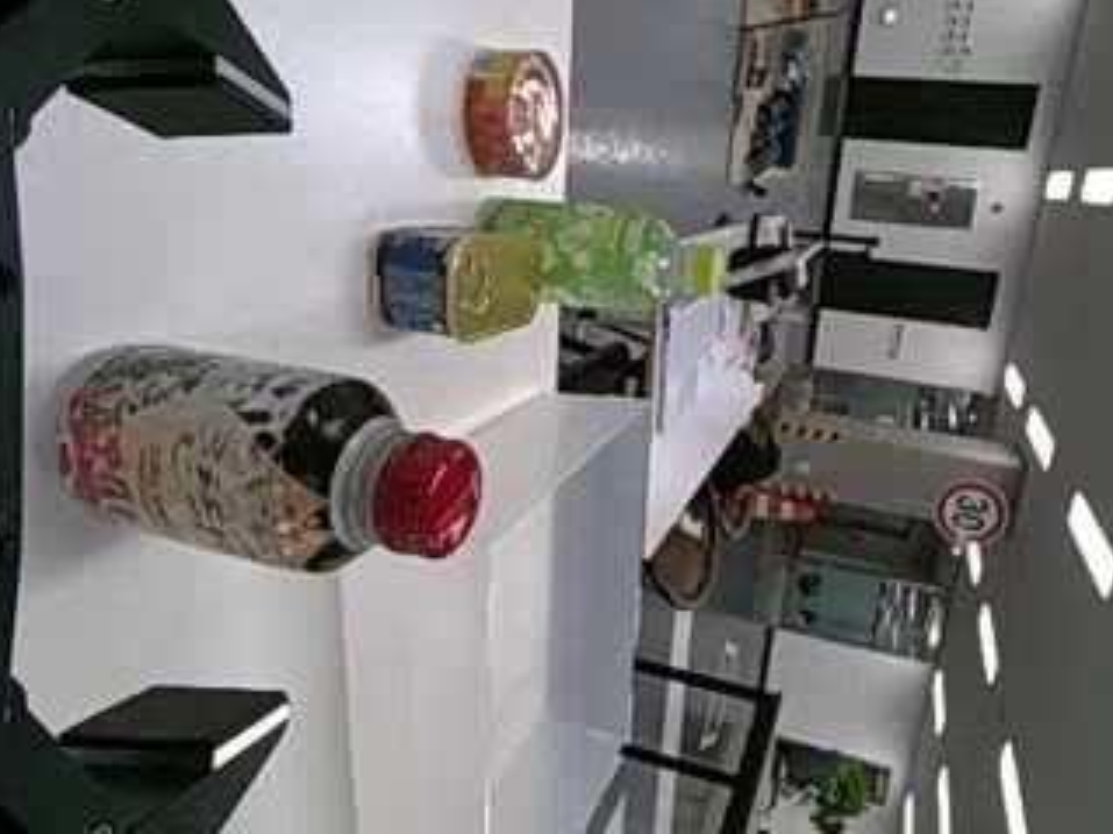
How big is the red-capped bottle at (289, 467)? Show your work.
Actual size ≈ 13.3 cm
Endpoints: (62, 428), (478, 501)
Size in the image = √((478 - 62)² + (501 - 428)²) = 422 px
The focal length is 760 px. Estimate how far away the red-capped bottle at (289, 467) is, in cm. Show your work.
Distance = focal length × actual size / size in the image = 760 × 13.3 / 422 = 24.0 cm
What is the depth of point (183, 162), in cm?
27.2
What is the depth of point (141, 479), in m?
0.23
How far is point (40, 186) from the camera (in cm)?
22.9
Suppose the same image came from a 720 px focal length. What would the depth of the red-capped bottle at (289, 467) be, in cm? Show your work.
Distance = focal length × actual size / size in the image = 720 × 13.3 / 422 = 22.7 cm
